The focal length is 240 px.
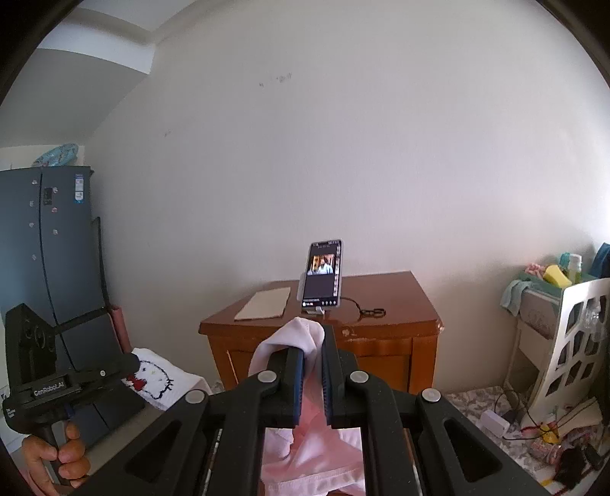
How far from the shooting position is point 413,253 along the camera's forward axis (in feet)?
2.257

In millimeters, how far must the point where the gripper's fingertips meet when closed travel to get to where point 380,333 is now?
258

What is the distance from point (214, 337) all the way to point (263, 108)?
79.7 centimetres

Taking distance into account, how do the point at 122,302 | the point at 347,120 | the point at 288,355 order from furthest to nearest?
the point at 122,302 > the point at 347,120 > the point at 288,355

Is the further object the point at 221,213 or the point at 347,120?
the point at 221,213

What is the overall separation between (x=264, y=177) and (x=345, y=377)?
31.86 inches

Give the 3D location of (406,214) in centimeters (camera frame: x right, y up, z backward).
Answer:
(30.3, 16.8, -67.3)

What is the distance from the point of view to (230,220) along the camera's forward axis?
0.851m

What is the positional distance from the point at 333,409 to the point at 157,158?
1299 mm

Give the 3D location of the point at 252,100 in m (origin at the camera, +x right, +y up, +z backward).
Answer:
(-0.220, 0.659, -0.725)

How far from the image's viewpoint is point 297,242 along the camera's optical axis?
791mm

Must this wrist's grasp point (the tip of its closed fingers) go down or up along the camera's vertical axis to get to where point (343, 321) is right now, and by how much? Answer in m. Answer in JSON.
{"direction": "down", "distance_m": 0.054}

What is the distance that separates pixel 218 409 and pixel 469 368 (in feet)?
3.085

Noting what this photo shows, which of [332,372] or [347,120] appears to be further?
[347,120]

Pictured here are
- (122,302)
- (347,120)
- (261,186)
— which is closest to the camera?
(347,120)

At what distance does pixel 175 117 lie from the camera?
837mm

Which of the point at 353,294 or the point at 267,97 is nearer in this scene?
the point at 353,294

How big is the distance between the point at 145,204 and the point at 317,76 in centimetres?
102.5

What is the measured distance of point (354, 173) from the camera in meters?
0.693

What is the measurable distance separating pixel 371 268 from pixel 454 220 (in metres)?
0.320

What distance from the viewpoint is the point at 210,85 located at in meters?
0.756

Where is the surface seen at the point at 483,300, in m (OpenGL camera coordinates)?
(0.595, -0.108, -0.631)

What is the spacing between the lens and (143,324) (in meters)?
1.197

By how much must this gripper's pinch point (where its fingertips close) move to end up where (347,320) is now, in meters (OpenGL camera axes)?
(0.064, -0.052, -0.263)

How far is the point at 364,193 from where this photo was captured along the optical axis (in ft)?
2.284

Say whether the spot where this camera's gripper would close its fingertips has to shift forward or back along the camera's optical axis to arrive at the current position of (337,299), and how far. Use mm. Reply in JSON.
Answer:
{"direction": "forward", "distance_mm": 303}

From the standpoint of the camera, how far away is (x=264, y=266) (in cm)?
84.4
